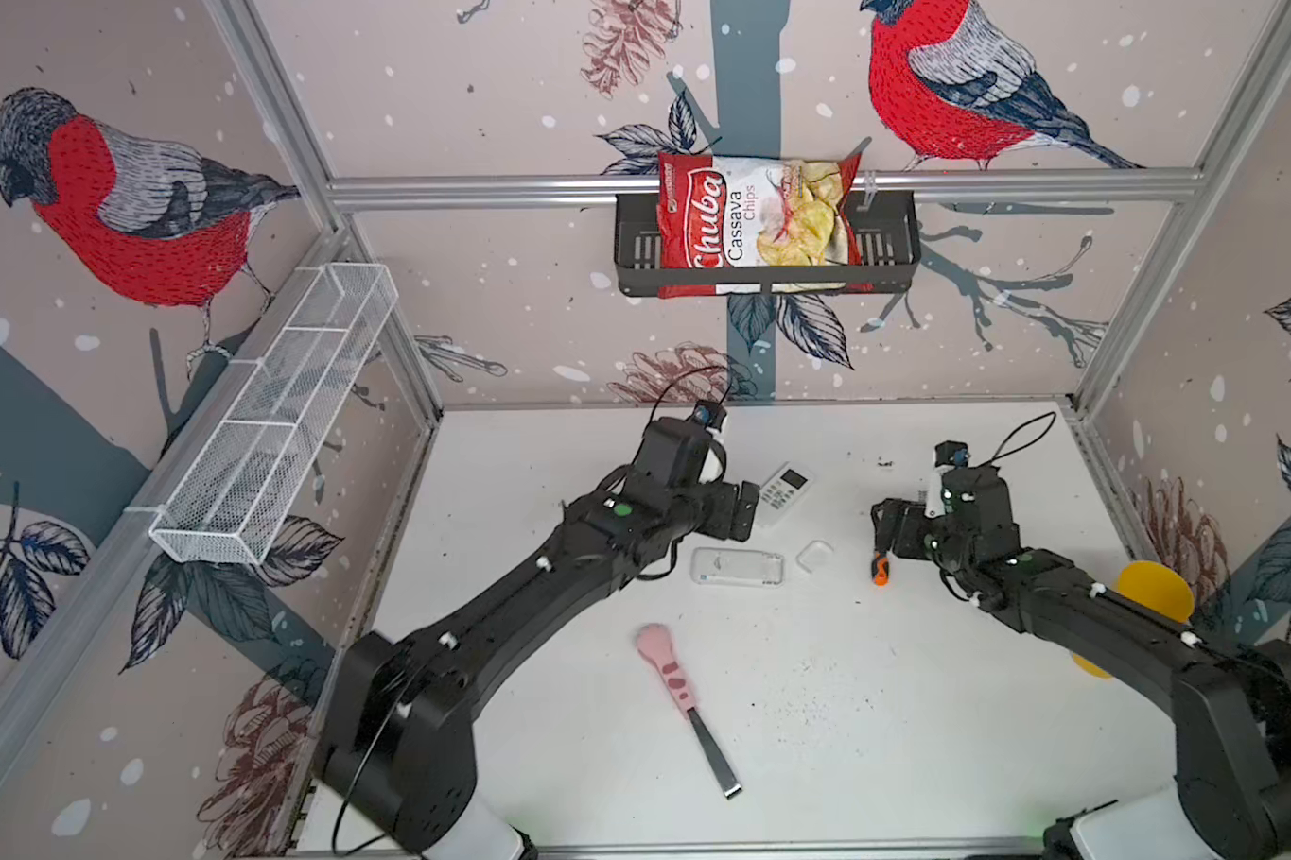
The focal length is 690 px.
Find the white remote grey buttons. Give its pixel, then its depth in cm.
(710, 566), 100.6 cm
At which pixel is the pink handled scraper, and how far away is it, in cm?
(654, 640), 93.0 cm
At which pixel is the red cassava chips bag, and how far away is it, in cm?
(725, 223), 88.7 cm
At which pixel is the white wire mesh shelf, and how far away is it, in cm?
(271, 407), 80.3 cm
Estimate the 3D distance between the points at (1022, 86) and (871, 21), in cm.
21.6
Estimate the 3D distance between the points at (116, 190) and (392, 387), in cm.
54.0
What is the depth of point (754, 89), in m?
0.889
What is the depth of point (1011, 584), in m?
0.642
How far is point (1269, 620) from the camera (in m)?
0.859
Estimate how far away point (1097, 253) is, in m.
1.051
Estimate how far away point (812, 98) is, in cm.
90.3
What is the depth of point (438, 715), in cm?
42.4
